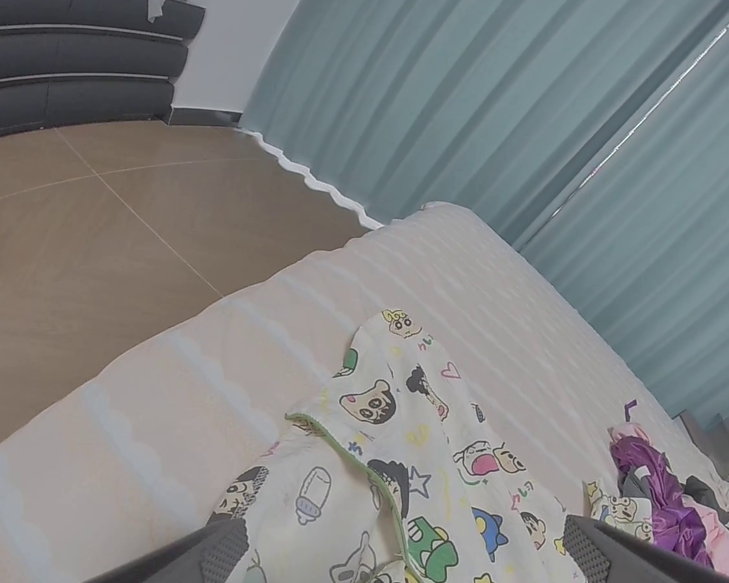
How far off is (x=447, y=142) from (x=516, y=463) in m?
1.452

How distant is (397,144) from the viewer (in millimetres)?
1558

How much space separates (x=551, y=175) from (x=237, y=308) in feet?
4.655

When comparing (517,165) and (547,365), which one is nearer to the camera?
(547,365)

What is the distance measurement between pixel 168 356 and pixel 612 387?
0.941 m

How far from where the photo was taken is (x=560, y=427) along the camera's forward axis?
41.2 cm

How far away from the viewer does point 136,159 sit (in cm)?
111.9

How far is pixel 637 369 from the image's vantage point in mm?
1305

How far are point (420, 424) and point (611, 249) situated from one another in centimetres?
143.4

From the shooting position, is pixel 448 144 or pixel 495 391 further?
pixel 448 144

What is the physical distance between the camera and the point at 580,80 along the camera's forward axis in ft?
3.663

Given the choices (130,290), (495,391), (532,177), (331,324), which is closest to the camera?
(331,324)

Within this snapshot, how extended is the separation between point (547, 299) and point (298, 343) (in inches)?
33.92

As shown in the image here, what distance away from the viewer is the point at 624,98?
1.049 m

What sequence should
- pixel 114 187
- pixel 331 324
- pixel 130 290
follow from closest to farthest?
1. pixel 331 324
2. pixel 130 290
3. pixel 114 187

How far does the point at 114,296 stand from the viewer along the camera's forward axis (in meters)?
0.689

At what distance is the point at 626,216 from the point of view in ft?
3.849

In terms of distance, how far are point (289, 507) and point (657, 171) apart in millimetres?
1644

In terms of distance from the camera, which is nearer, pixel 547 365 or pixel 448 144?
pixel 547 365

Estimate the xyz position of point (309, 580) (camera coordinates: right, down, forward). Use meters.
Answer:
(-0.035, 0.155, 0.142)

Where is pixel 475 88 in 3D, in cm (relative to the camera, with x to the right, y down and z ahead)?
(44.6, -89.4, 132.4)

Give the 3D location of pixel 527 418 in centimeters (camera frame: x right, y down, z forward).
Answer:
(21.1, 16.0, 38.2)

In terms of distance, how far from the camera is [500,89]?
128.0cm
